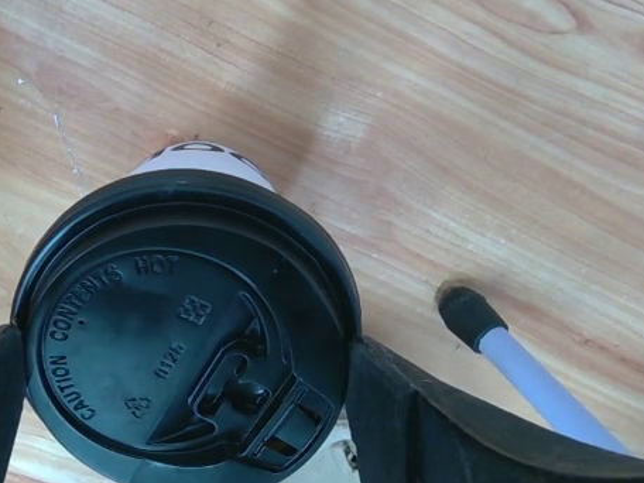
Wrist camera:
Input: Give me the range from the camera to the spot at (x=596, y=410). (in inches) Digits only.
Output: 12.6
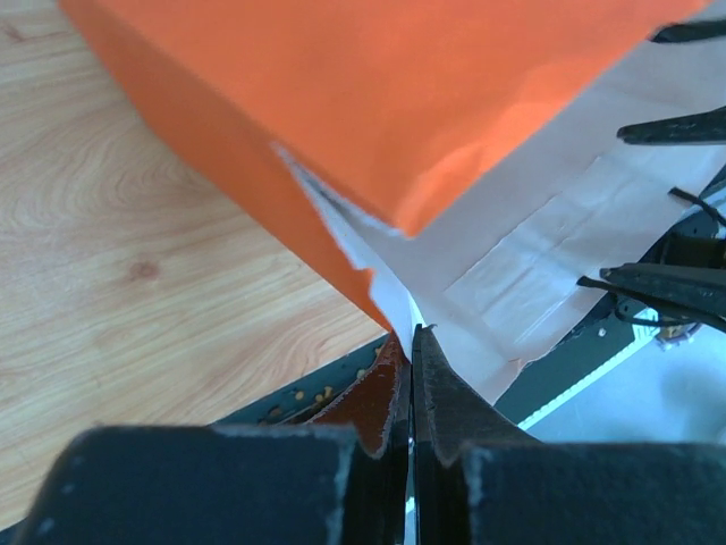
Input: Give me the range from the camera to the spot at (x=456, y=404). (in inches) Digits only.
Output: 3.4
